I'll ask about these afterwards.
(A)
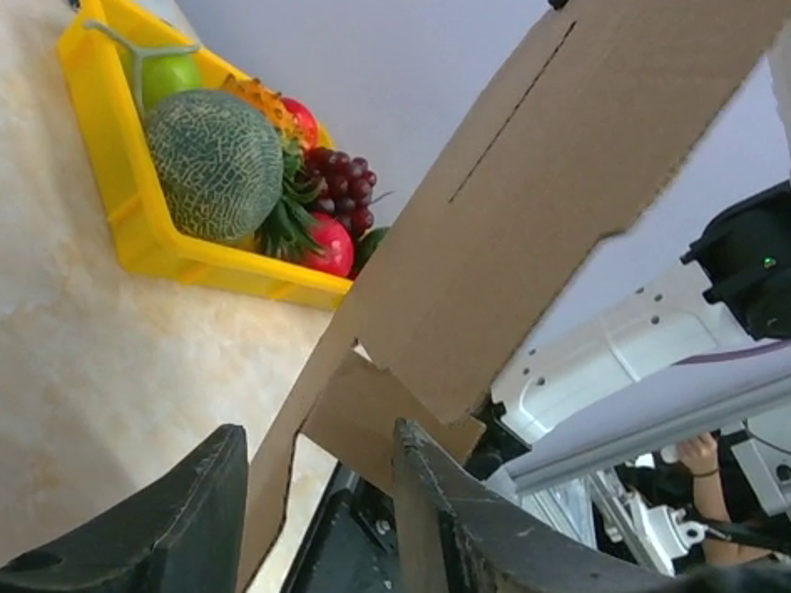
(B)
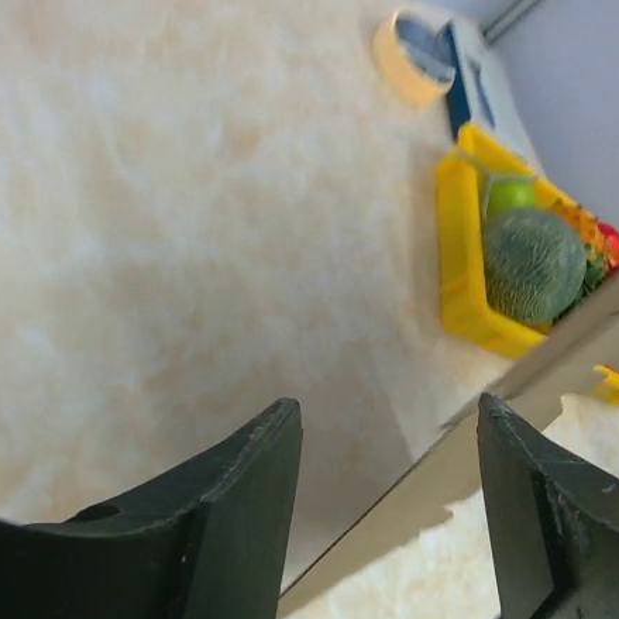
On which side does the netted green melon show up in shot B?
Right.
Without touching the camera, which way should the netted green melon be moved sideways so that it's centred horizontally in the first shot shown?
Right.
